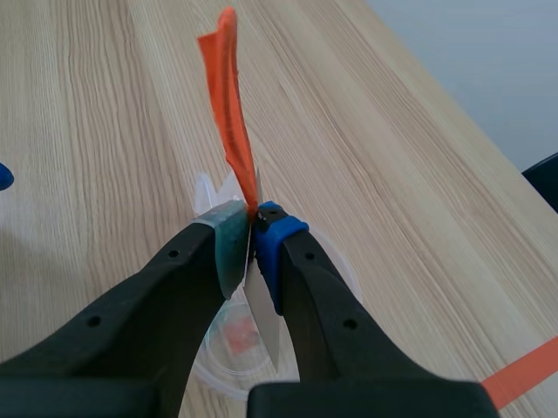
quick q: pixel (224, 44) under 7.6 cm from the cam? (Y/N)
N
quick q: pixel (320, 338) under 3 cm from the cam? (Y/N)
N
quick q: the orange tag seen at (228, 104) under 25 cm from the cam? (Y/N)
Y
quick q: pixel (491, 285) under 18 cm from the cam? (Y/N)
N
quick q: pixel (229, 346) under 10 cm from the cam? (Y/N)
N
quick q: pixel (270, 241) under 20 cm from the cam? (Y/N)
Y
